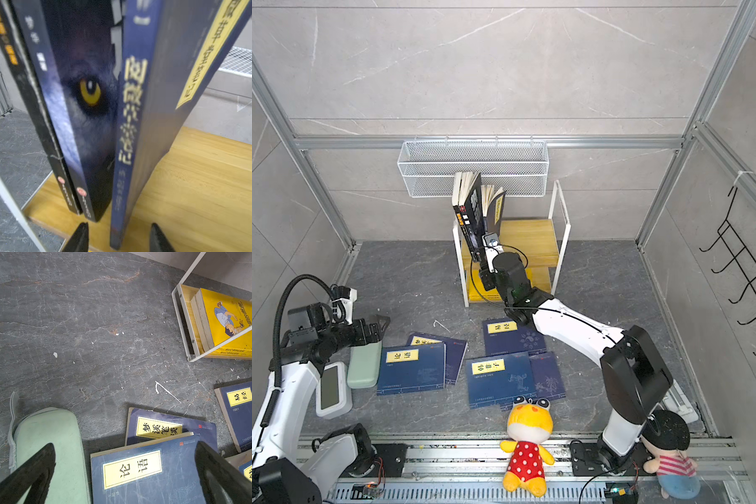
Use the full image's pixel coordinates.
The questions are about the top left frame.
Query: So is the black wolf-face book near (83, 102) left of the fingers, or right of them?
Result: left
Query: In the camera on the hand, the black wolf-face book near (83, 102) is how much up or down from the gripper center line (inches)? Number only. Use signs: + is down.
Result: -2.6
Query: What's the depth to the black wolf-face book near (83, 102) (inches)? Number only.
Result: 3.3
